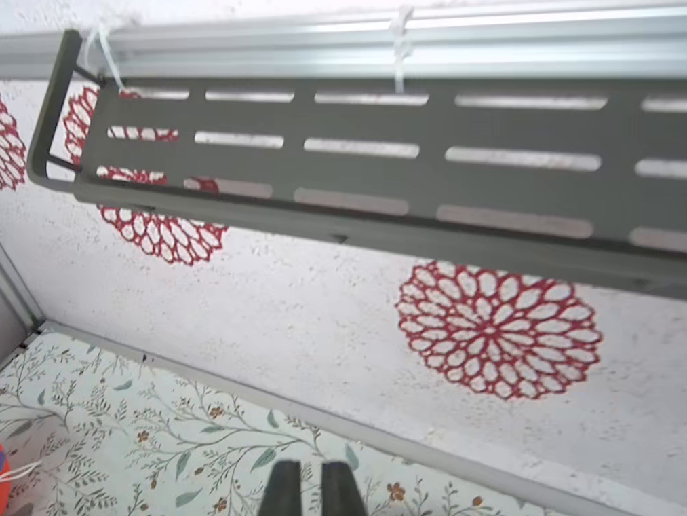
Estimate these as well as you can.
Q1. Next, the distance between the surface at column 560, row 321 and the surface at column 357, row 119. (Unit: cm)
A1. 23.5 cm

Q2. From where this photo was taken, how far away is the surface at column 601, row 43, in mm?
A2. 231 mm

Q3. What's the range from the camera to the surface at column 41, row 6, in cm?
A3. 37.4 cm

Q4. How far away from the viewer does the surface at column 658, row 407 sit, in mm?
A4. 400 mm

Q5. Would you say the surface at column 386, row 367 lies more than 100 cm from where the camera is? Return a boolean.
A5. false

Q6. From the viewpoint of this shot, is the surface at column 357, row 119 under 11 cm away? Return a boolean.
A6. false

